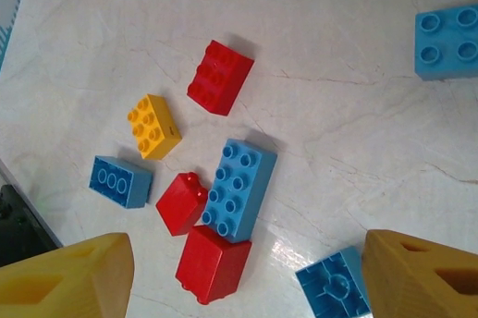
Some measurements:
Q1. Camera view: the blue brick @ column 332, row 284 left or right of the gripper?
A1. It's right for the blue brick @ column 332, row 284.

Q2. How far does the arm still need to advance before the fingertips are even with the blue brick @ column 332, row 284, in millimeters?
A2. 71 millimeters or so.

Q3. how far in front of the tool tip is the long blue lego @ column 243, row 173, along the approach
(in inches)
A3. Roughly 5.2 inches.

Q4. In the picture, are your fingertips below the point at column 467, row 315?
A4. No.

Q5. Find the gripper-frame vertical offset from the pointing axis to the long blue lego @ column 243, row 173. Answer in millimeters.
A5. Shift 69 millimeters down.

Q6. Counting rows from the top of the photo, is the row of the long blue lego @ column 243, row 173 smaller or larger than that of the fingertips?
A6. The row number is smaller for the long blue lego @ column 243, row 173.

